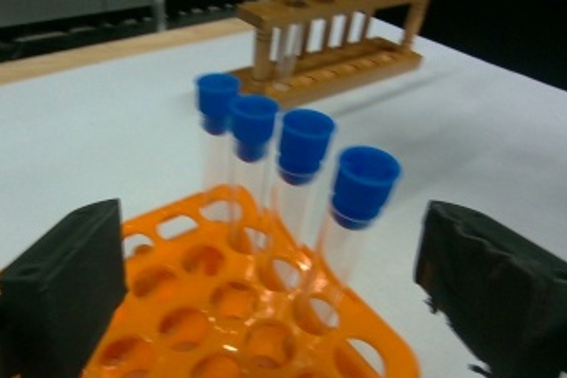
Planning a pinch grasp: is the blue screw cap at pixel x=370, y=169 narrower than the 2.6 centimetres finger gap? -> yes
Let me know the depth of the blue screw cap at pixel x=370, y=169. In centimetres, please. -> About 10.1 centimetres from the camera.
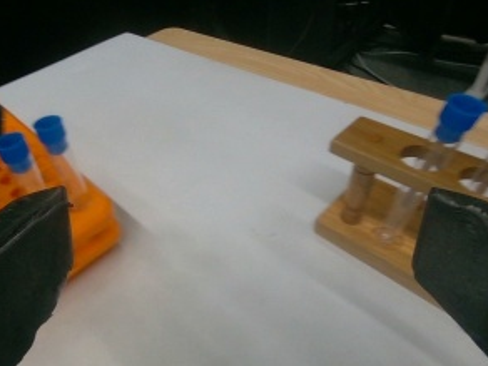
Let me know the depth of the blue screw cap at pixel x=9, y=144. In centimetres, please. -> About 19.2 centimetres from the camera.
